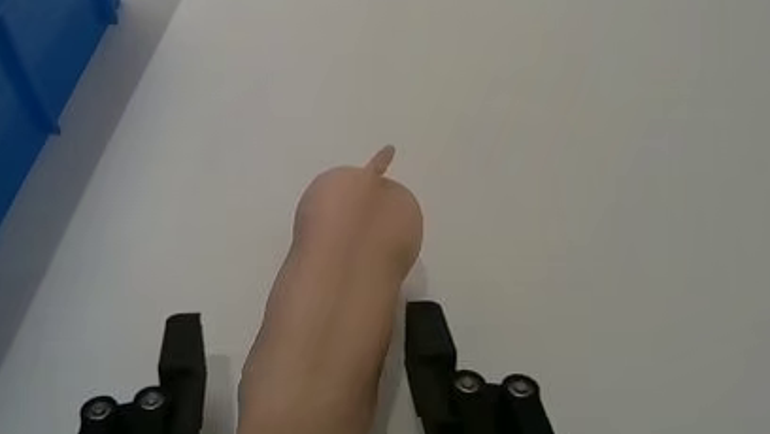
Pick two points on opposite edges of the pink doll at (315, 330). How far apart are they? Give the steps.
True span ≈ 2.8 cm
Endpoints: (266, 309), (384, 359)
Apparent span = √((384 - 266)² + (359 - 309)²) = 128 px
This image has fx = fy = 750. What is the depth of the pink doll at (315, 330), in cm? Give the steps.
Depth = focal length · true span / apparent span = 750 · 2.8 / 128 = 16.4 cm
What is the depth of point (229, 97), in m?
0.238
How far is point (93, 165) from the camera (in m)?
0.224
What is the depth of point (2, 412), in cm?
18.5
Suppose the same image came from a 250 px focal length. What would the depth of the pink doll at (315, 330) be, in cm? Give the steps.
Depth = focal length · true span / apparent span = 250 · 2.8 / 128 = 5.5 cm
